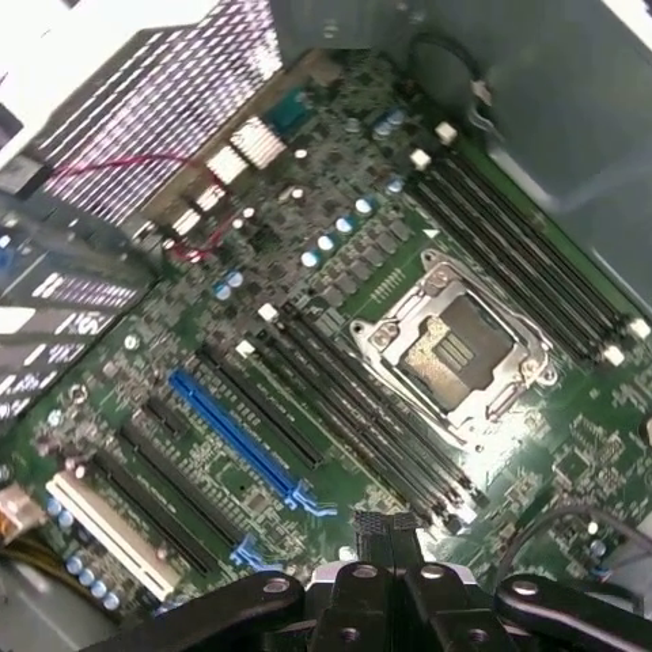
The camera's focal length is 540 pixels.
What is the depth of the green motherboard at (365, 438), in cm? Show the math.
Actual size: about 25.5 cm
Opposite edges: (158, 248), (497, 560)
Size in pixels = sqrt((497 - 158)^2 + (560 - 248)^2) = 461 px
Depth = focal length * actual size / size in pixels = 540 * 25.5 / 461 = 29.9 cm
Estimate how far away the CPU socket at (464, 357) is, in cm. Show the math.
Actual size: about 8.5 cm
Opposite edges: (401, 298), (513, 403)
Size in pixels = sqrt((513 - 401)^2 + (403 - 298)^2) = 154 px
Depth = focal length * actual size / size in pixels = 540 * 8.5 / 154 = 29.8 cm
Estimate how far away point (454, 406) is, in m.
0.295
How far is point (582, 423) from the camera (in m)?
0.300
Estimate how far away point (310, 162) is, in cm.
29.8
